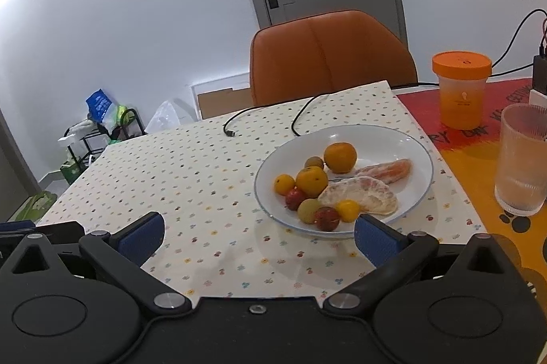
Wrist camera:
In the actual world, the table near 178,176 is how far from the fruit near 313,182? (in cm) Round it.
About 25cm apart.
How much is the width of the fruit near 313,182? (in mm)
Around 33mm, I'd say.
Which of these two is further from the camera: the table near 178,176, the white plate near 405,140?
The table, by depth.
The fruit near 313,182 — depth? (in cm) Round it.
The depth is 33cm.
